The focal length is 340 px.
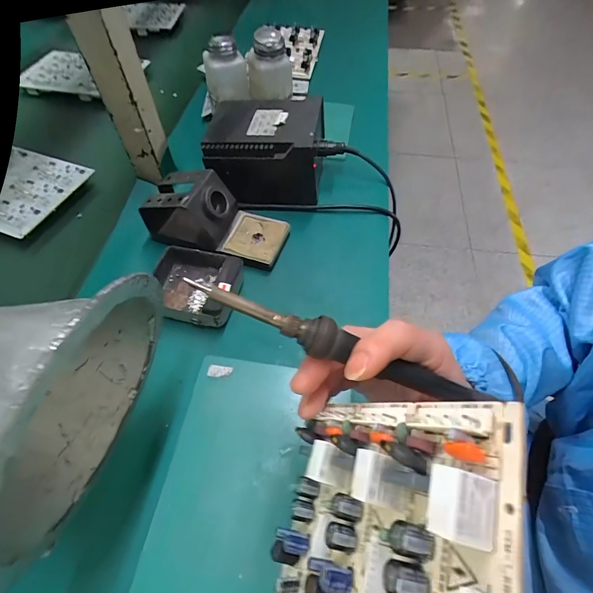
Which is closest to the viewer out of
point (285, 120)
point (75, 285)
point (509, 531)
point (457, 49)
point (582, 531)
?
point (509, 531)

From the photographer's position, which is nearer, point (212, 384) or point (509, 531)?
point (509, 531)

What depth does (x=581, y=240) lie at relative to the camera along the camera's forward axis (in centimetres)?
179.2

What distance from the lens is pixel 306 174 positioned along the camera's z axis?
42.5 cm

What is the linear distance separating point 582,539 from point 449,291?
43.56 inches

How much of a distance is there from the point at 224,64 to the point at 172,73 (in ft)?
0.91

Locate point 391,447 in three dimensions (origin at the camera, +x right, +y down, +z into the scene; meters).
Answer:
(0.035, 0.056, 0.127)

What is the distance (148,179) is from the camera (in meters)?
0.47

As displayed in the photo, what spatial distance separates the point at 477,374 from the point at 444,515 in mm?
172

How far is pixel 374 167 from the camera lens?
477 millimetres

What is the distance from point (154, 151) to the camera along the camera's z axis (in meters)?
0.43

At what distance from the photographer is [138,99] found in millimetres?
385

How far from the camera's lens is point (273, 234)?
41.8 cm

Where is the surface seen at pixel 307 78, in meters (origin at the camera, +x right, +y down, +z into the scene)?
(0.020, -0.411, 0.650)

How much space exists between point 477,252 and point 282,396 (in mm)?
1280

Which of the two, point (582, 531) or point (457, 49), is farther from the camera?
point (457, 49)

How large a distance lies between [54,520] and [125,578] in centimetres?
10.7

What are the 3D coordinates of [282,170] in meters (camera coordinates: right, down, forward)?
(-0.017, -0.154, 0.421)

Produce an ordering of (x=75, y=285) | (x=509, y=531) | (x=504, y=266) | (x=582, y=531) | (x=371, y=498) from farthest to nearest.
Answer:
(x=504, y=266) → (x=75, y=285) → (x=582, y=531) → (x=371, y=498) → (x=509, y=531)

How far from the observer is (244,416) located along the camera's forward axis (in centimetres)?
31.7

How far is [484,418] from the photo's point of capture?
11.3cm

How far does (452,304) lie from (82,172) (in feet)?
3.89

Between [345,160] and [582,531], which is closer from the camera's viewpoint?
[582,531]
